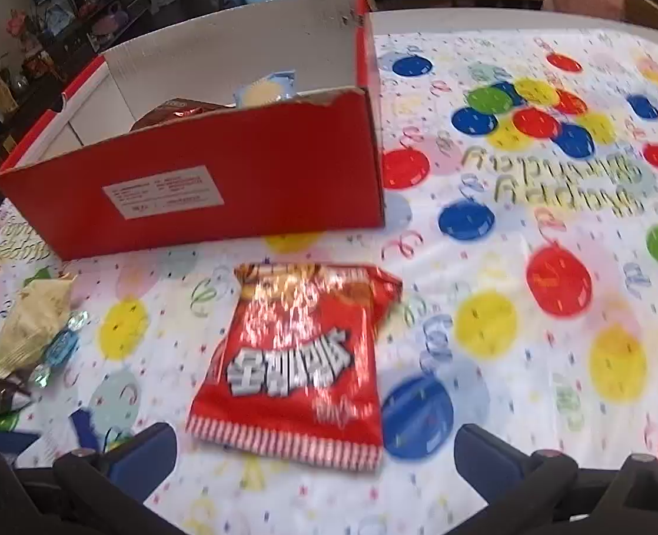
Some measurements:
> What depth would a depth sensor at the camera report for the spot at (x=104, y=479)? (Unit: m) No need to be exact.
0.07 m
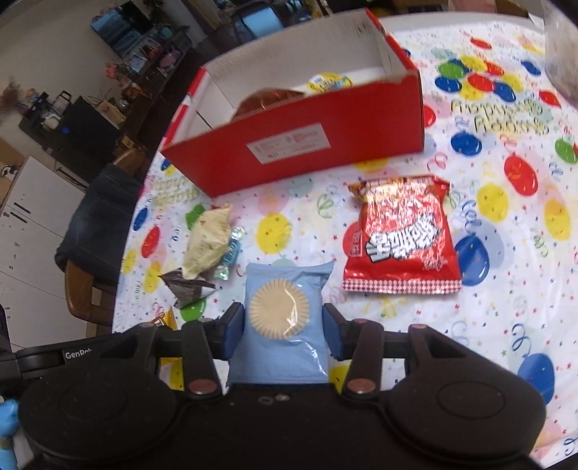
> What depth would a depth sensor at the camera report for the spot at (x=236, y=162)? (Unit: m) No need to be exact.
0.29 m
